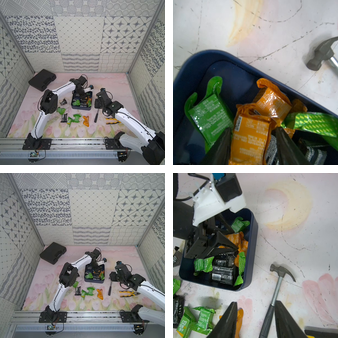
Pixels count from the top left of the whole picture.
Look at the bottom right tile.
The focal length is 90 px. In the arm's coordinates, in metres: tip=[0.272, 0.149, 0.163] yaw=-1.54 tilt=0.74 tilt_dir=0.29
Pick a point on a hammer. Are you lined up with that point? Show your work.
Hammer: pixel (277, 285)
Spot straight below the gripper: (269, 290)
Error right in the picture ~ 0.021 m
Error up in the picture ~ 0.011 m
Picture right, in the arm's axes = (cos(yaw), sin(yaw)) = (cos(-1.54), sin(-1.54)) = (0.031, -1.000)
Picture up, in the arm's axes = (-sin(yaw), cos(yaw)) = (1.000, 0.031)
Move = error right * picture right + error up * picture up = 0.021 * (0.031, -1.000) + 0.011 * (1.000, 0.031) = (0.012, -0.021) m
New position = tip + move = (0.272, 0.149) + (0.012, -0.021) = (0.284, 0.128) m
Distance to move = sqrt(0.012**2 + (-0.021)**2) = 0.024 m
Lined up (within 0.02 m)? 0.024 >= 0.02, so no
